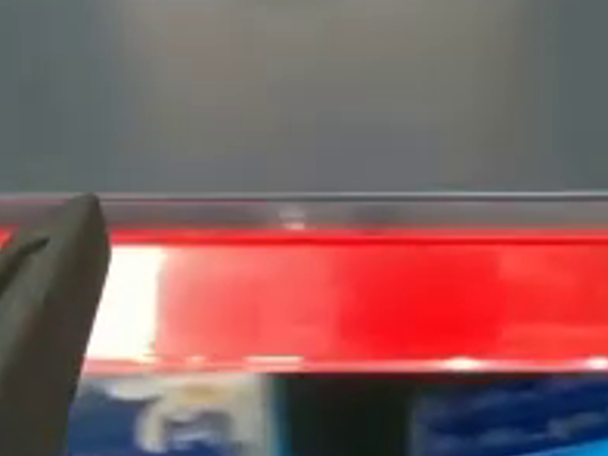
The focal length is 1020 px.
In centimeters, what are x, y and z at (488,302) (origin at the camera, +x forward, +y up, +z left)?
(27.2, -2.0, -5.0)

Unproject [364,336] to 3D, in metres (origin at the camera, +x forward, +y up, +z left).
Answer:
(0.280, -0.030, -0.017)

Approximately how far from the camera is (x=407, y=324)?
0.908 feet

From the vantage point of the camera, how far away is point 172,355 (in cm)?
28.8

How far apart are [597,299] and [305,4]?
13.4 centimetres

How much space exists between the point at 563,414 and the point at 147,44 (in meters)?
0.312

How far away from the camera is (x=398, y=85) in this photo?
300 millimetres

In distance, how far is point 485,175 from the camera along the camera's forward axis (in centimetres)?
27.2

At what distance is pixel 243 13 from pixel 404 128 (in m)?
0.074

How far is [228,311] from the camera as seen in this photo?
11.00 inches

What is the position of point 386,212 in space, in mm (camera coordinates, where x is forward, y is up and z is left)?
(269, 4, -22)

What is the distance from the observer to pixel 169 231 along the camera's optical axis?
10.86 inches

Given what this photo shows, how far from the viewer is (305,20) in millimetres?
324

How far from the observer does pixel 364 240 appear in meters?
0.268

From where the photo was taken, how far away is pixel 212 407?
1.576ft
